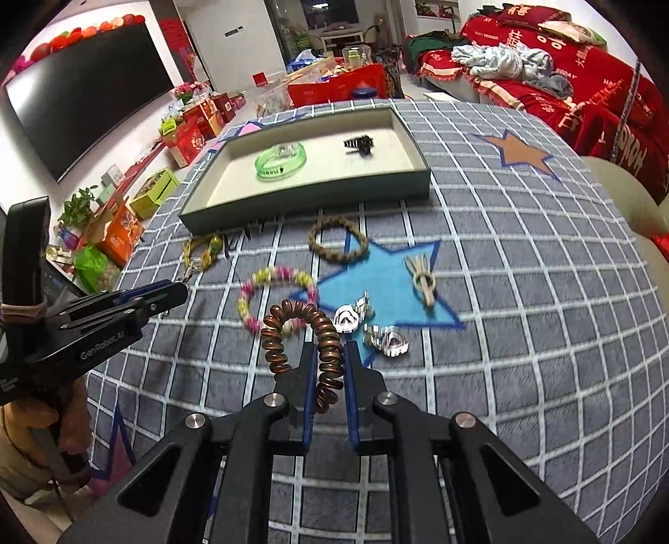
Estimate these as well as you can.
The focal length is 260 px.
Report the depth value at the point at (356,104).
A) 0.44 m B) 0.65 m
A)
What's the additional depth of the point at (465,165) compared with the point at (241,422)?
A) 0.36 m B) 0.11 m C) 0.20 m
C)
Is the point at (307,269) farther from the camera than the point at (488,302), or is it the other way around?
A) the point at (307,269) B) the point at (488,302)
A)
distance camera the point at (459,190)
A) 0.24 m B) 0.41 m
A)
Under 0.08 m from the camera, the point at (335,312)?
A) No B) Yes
A)
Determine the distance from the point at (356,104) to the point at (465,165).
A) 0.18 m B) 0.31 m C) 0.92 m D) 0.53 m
B)
